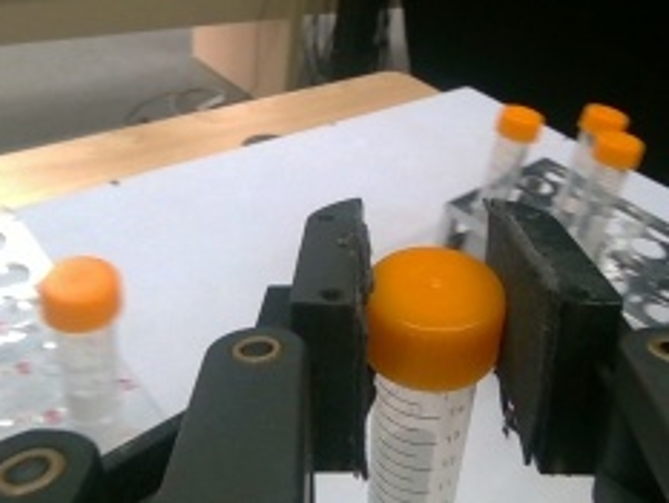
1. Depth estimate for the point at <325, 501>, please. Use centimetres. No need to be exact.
around 26 cm
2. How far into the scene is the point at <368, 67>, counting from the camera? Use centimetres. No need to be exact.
around 161 cm
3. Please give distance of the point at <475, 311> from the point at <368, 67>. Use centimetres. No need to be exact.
around 160 cm
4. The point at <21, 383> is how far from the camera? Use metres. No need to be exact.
around 0.21 m
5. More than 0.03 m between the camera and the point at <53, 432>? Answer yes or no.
yes
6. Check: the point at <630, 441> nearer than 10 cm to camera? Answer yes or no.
yes
